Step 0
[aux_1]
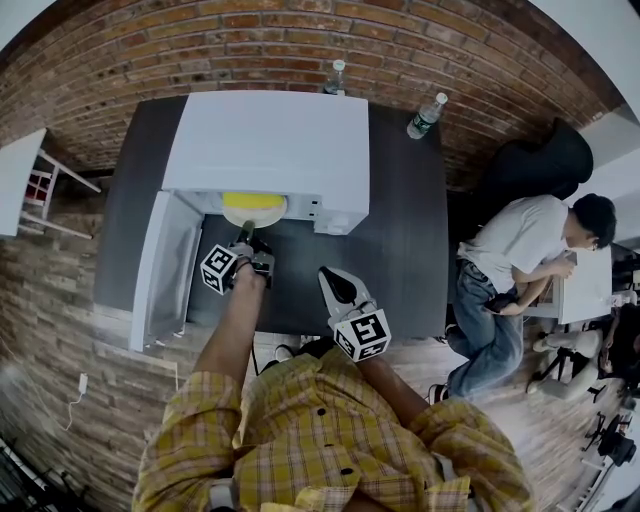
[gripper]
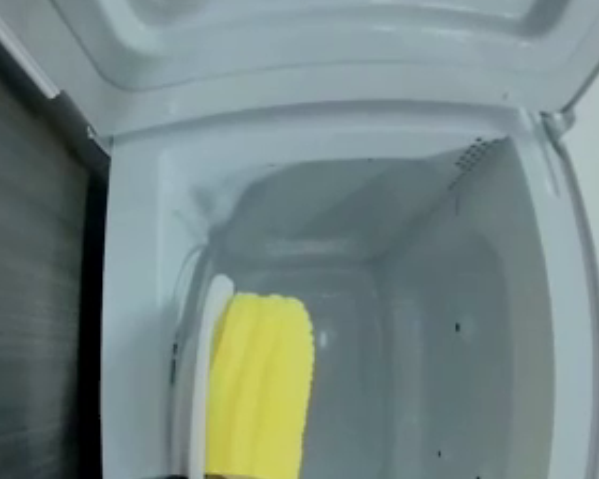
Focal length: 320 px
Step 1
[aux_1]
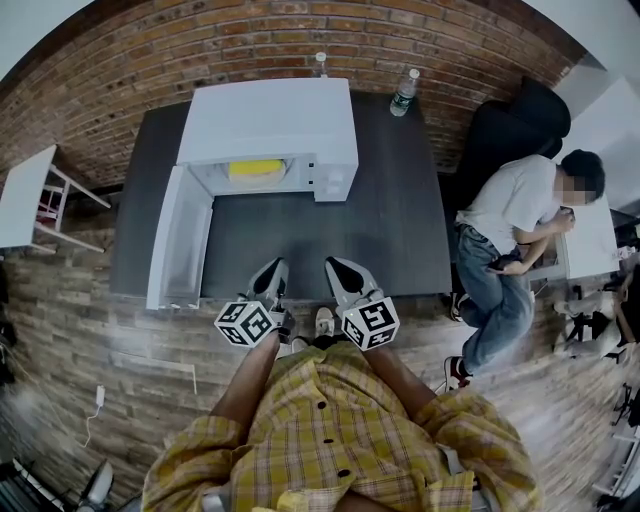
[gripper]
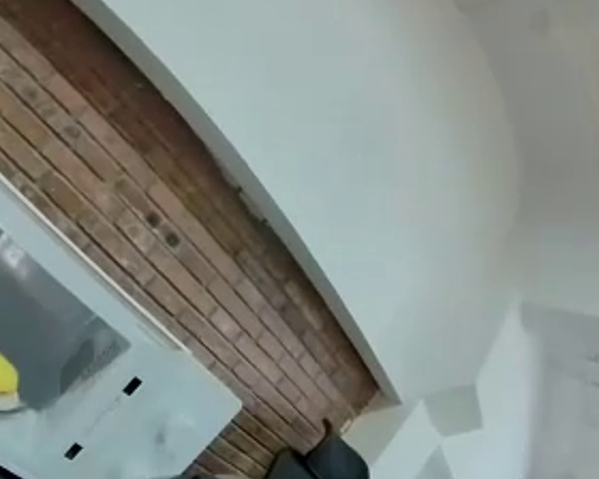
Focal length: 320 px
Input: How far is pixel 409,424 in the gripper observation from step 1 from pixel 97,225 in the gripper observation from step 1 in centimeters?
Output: Looks like 136.7 cm.
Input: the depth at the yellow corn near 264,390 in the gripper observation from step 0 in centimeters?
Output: About 12.8 cm.
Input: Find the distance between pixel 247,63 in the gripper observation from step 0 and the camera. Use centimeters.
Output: It's 12.1 cm away.
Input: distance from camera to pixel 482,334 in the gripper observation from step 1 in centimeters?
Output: Approximately 168.1 cm.
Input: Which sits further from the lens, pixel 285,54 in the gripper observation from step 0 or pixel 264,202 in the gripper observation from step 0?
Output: It's pixel 264,202 in the gripper observation from step 0.
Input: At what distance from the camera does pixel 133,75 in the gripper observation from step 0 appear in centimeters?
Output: It's 11.2 cm away.
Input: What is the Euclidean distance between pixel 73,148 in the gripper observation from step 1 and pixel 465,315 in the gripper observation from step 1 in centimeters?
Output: The distance is about 172.3 cm.
